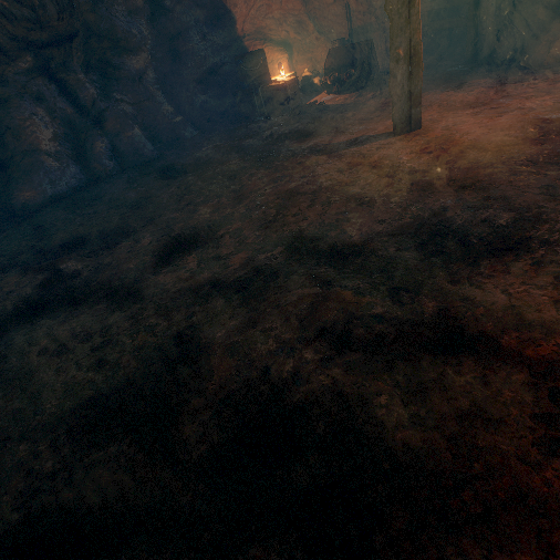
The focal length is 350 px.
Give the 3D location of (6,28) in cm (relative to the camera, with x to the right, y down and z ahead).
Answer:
(-602, -553, 817)

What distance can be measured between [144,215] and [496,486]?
6.58m

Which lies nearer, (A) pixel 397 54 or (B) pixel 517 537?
(B) pixel 517 537

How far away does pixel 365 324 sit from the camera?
3.10 m

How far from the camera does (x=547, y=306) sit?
9.17ft

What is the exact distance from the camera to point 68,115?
987 centimetres

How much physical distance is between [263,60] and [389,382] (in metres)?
11.5

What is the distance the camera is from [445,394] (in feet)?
8.03

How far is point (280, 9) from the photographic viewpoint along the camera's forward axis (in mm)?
13719

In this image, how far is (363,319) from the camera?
3.17 metres

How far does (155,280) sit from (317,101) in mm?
9461

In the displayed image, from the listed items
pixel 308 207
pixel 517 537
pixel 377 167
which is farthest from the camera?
pixel 377 167

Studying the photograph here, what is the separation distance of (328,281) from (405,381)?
142cm

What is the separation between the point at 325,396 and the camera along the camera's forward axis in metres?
2.62

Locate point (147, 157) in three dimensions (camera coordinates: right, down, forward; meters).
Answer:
(-3.85, -3.56, 10.59)

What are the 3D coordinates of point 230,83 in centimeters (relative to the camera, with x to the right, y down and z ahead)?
(-185, -743, 1371)

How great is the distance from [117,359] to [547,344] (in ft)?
12.4

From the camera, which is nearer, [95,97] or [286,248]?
[286,248]

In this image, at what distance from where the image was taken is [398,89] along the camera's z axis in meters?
6.70

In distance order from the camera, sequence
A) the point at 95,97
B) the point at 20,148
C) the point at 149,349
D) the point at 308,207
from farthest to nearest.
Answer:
the point at 95,97
the point at 20,148
the point at 308,207
the point at 149,349

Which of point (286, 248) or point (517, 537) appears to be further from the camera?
point (286, 248)

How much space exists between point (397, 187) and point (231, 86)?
11.1 meters

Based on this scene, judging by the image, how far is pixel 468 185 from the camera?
4.71m
